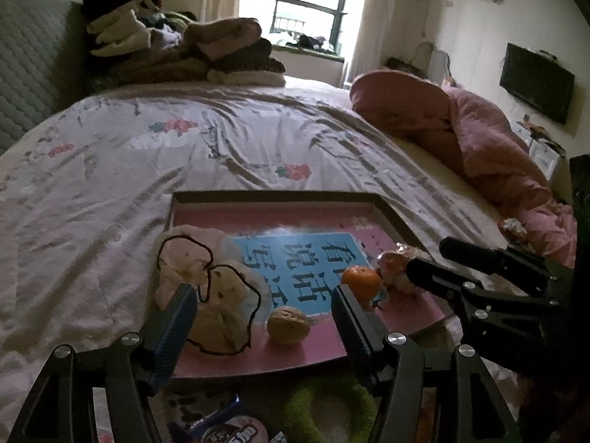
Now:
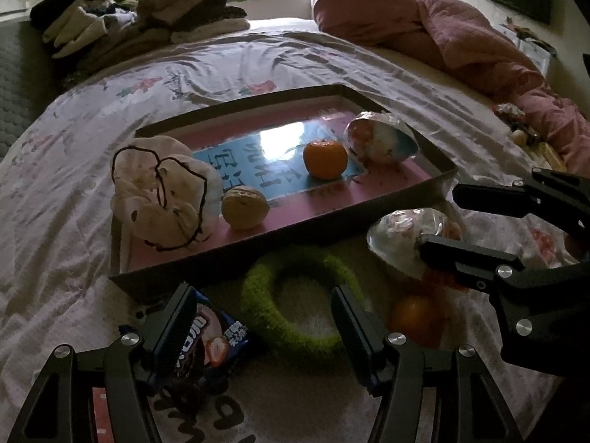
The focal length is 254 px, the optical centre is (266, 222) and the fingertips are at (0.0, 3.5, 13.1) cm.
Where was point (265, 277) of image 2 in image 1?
[308, 401]
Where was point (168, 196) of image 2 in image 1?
[212, 294]
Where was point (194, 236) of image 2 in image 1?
[241, 349]
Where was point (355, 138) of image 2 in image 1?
[388, 268]
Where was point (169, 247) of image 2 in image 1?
[214, 351]
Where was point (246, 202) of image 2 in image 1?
[294, 326]
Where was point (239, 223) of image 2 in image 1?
[280, 339]
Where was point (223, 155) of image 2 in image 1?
[262, 252]
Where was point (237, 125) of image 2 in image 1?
[274, 215]
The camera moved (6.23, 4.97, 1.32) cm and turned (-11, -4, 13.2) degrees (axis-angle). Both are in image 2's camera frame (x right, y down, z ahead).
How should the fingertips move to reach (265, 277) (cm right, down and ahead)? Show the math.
Match in image 1: (308, 401)
Lens distortion: too large to triangulate
Depth ≈ 14.0 cm
Right of the camera = (x - centre x) × depth / focal length = (265 - 266) × 14.0 / 254 = -0.1 cm
Down from the camera = (y - centre y) × depth / focal length = (277 - 222) × 14.0 / 254 = 3.0 cm
Offset = (right, down, depth) - fingertips = (-0.1, 3.0, 14.0) - (0.0, 3.5, 13.1) = (-0.1, -0.5, 0.9) cm
Is that point where the fingertips would close? maybe
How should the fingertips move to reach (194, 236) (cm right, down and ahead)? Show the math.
Match in image 1: (241, 349)
Lens distortion: noticeable, but triangulation still works here
With the camera's turn undone = (241, 349) rotated by (11, 4, -13.2) degrees = (282, 293)
Shift in x = 282 - 194 = 88 px
Pixels from centre = 282 - 266 = 16 px
Depth = (focal length × move right - pixels from centre × move ahead) / shift = (254 × 6.23 - 16 × 1.32) / 88 = (1582.42 - 21.12) / 88 = 1561.3 / 88 = 17.7 cm
Right of the camera ≈ -5.2 cm
Down from the camera ≈ 1.0 cm
Offset = (right, down, depth) - fingertips = (-5.2, 1.0, 17.7) - (0.0, 3.5, 13.1) = (-5.2, -2.5, 4.6) cm
Is that point where the fingertips would close? no
